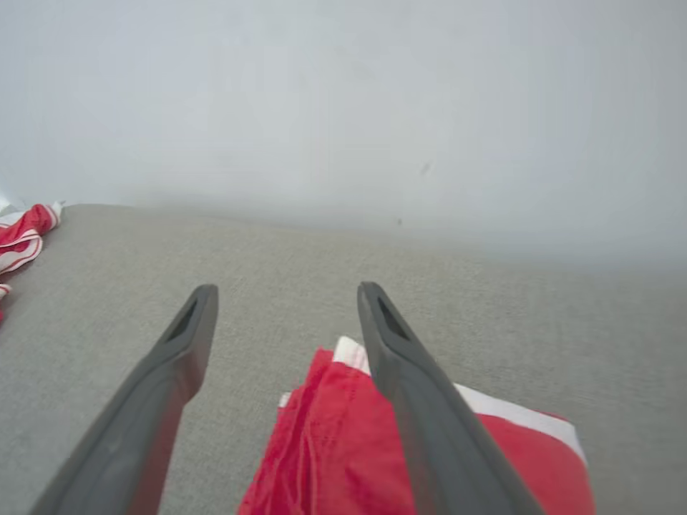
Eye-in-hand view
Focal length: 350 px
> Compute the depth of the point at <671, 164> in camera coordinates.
0.376 m or so.
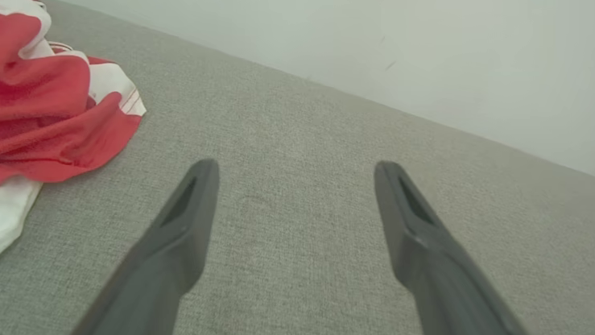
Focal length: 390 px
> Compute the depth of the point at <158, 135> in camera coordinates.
0.273 m or so.
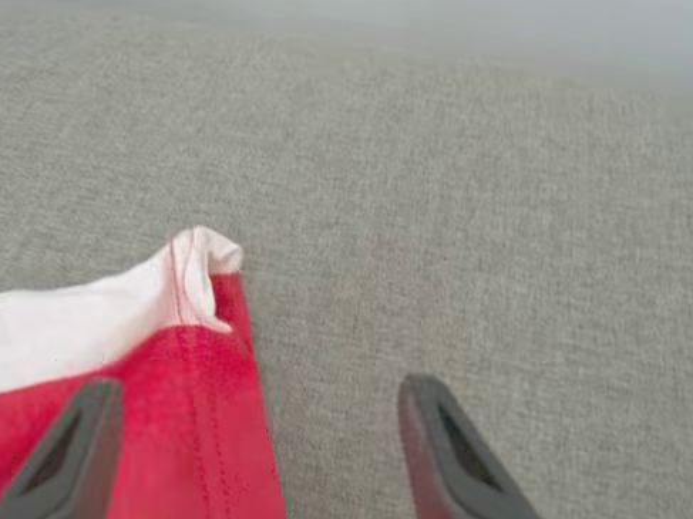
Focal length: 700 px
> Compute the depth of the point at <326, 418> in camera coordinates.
0.172 m or so.
